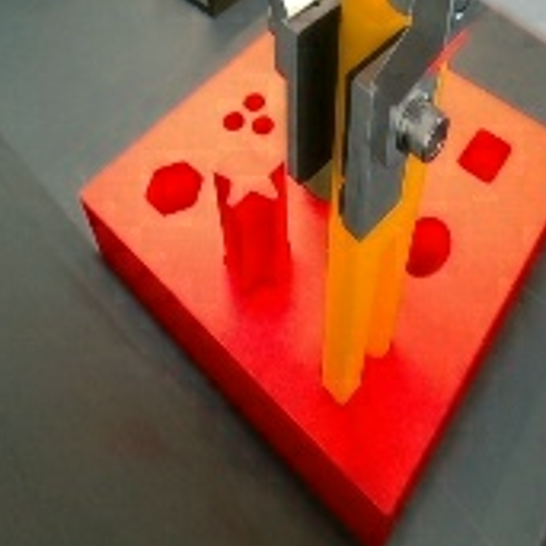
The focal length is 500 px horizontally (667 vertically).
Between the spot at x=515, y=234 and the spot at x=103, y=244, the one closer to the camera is the spot at x=515, y=234.
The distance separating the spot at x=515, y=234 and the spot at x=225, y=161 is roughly 0.168 m.
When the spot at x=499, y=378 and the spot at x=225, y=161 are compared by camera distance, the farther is the spot at x=499, y=378.
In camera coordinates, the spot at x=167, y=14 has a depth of 0.501 m.
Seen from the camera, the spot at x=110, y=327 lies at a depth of 0.279 m.
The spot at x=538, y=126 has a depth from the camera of 0.322 m.
